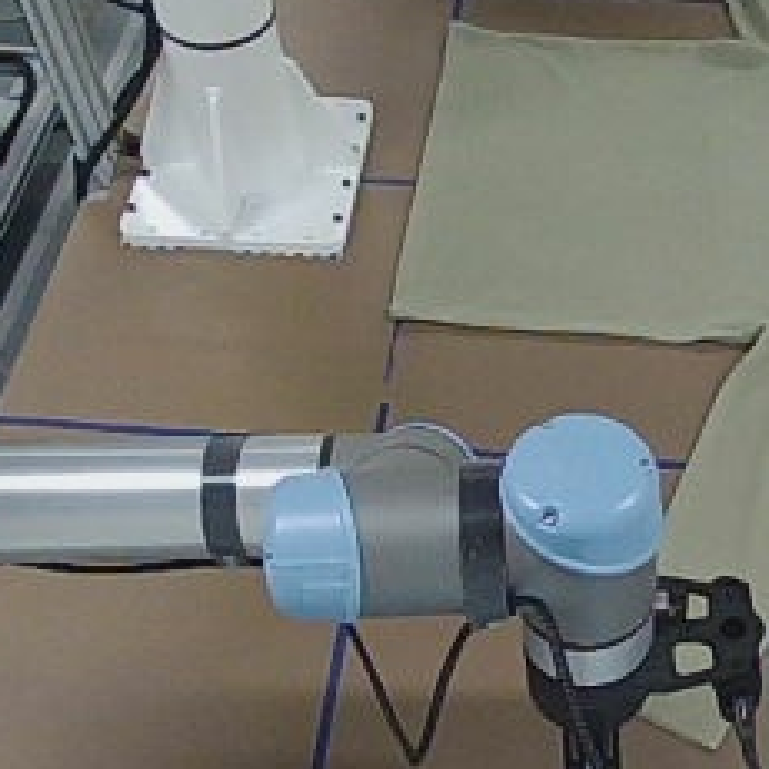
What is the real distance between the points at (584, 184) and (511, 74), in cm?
22.9
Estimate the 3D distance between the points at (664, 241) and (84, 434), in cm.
67.3
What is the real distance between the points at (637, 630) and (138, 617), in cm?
65.1
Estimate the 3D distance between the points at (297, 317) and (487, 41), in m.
0.529
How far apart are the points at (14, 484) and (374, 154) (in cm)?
89.7
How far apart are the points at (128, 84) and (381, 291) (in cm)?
36.3
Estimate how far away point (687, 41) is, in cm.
164.4
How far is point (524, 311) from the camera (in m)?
1.356
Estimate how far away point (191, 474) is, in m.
0.716
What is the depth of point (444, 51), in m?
1.621
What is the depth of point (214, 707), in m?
1.088
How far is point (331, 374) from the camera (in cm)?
131.4
